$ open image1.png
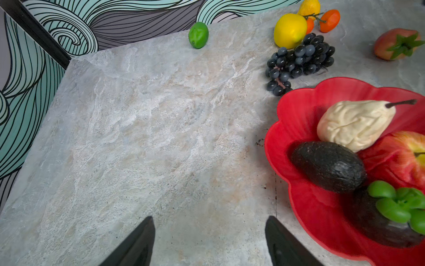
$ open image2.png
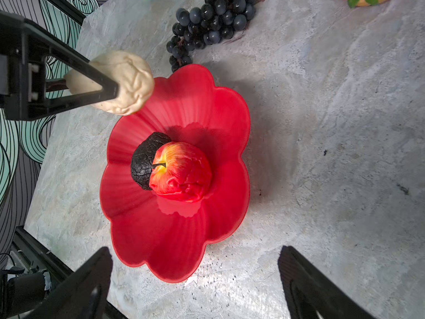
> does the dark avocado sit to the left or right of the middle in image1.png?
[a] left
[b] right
[b] right
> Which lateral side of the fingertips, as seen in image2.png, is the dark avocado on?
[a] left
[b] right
[a] left
